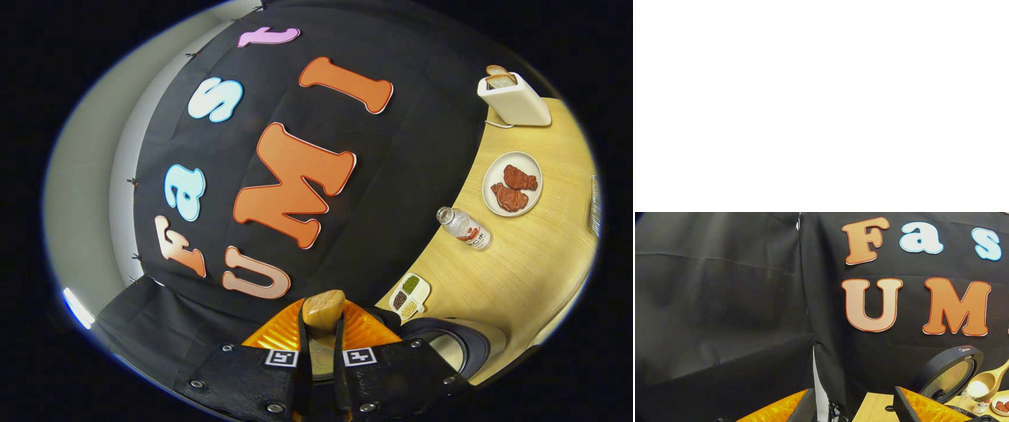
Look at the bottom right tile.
**Is point (789, 262) nearer than 59 cm to the camera or not? Yes or no?**
no

**Is the camera more than 100 cm away from point (867, 249)? Yes or no?**
no

**How far away does point (852, 388) sit from the point where this was shot? [centimeters]**
103.1

**am i right that point (943, 388) is further from camera than point (800, 347)
Yes or no?**
no

**From point (800, 347), how far is point (943, 388)? [centimeters]**
71.0

**How far into the scene is point (902, 275), counting from the camera? [centimeters]**
72.8

**From this vantage point, how far off is point (906, 317)? [centimeters]**
73.1

**Let me check the distance from point (906, 317) to point (852, 388). [centimeters]**
67.2

